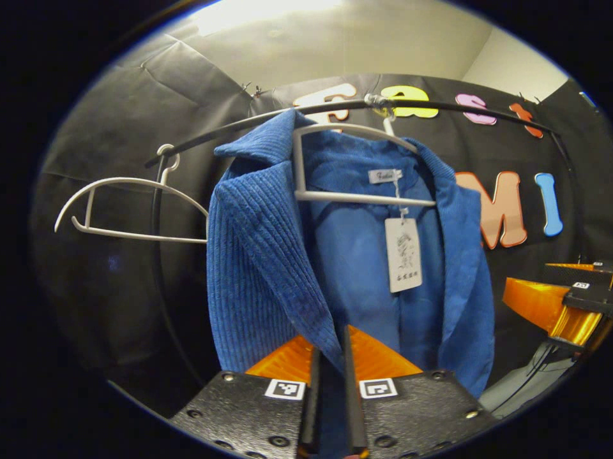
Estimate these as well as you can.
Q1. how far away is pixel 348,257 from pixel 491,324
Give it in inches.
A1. 10.3 inches.

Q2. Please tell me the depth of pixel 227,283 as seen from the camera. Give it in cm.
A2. 10.5 centimetres.

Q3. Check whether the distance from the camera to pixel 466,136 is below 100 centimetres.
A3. Yes.

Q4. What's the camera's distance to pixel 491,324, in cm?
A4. 16.9 centimetres.

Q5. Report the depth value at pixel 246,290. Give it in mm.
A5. 108 millimetres.

